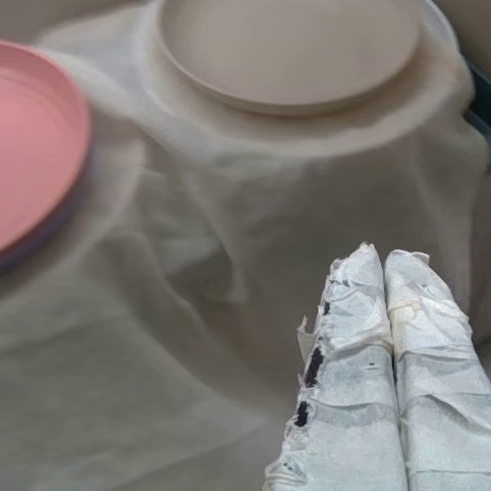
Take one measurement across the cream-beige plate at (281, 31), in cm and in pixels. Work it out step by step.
Real size ≈ 19.9 cm
Endpoints: (159, 31), (421, 31)
Size in the image = 421 - 159 = 262 px
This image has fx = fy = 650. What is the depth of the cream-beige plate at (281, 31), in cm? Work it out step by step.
Depth = focal length * real size / size in the image = 650 * 19.9 / 262 = 49.4 cm
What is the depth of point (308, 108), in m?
0.44
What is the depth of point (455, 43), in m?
0.50
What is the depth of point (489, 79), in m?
0.54
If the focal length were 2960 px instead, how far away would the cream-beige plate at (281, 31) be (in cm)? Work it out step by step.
Depth = focal length * real size / size in the image = 2960 * 19.9 / 262 = 224.8 cm
